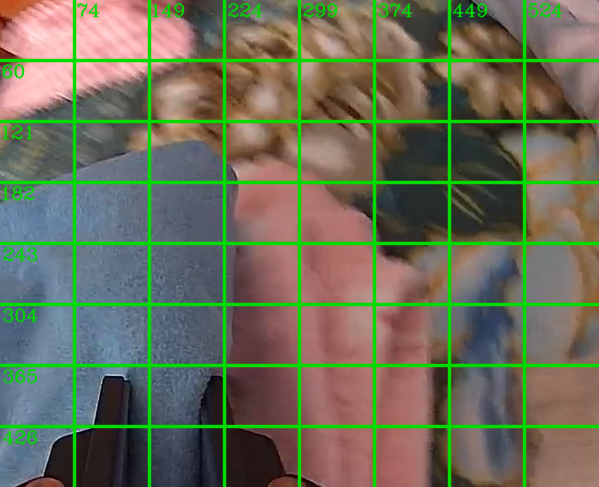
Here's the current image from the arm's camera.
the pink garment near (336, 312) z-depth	7 in.
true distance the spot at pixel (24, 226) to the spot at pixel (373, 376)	5 in.
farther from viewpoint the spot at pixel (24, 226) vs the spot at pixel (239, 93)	The spot at pixel (239, 93).
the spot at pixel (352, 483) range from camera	6 in.
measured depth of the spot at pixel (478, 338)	9 in.
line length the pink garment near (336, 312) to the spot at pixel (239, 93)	9 in.
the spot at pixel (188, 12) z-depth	18 in.
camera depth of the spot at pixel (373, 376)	7 in.
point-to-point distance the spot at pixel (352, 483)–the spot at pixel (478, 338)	4 in.
